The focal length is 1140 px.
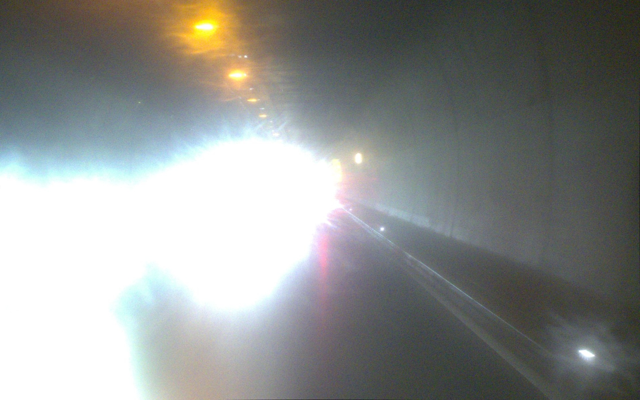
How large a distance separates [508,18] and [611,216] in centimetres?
688

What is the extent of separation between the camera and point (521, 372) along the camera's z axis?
9379 millimetres

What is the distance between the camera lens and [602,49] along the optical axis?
13726mm

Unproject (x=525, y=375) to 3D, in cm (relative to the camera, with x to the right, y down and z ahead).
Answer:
(164, 141, 905)

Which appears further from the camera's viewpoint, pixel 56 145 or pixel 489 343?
pixel 56 145

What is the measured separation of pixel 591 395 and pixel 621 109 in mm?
5543

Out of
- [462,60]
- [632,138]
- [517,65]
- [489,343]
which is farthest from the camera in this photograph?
[462,60]

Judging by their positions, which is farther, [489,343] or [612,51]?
[612,51]

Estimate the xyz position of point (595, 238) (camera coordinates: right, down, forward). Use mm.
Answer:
(3324, 506, 13690)

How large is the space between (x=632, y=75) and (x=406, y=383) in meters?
5.49

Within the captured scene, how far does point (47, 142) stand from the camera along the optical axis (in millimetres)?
15058

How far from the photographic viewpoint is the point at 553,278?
50.8 ft

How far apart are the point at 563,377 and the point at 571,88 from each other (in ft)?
24.6

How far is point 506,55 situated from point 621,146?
705 cm

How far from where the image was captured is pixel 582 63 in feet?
48.1

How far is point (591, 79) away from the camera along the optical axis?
14400mm

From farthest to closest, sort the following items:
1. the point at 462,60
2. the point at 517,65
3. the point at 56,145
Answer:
the point at 462,60 > the point at 517,65 > the point at 56,145

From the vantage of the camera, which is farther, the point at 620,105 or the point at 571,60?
the point at 571,60

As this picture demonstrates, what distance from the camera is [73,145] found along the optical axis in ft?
49.1

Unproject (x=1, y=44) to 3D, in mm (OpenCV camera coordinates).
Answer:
(-6552, -3116, 23671)

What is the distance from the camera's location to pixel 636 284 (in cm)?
1220

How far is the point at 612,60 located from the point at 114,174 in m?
6.54

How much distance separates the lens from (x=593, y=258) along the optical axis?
13.5 meters
